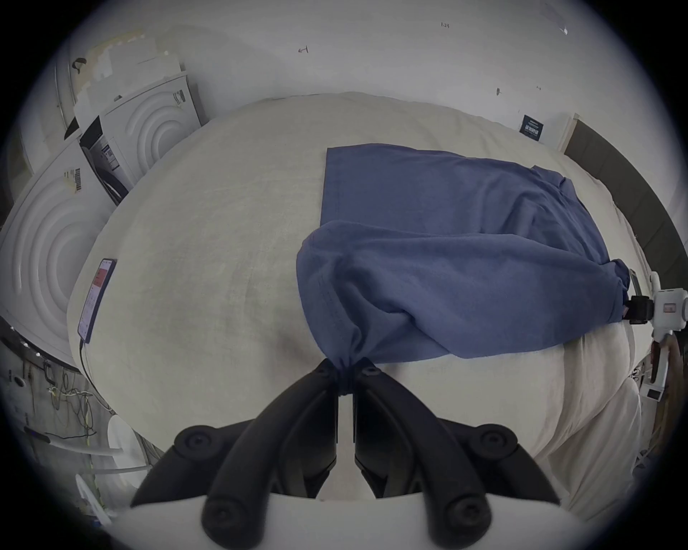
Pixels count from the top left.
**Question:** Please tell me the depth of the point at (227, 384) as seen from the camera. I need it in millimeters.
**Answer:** Maybe 135mm.

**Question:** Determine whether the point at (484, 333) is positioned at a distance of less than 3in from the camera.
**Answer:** no

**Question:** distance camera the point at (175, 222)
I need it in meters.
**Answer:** Looks like 0.24m.

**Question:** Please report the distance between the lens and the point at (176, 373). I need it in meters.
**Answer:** Its depth is about 0.14m.

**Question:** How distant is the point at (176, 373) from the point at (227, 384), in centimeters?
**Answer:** Somewhere around 6cm.

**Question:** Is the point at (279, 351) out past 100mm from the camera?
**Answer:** yes

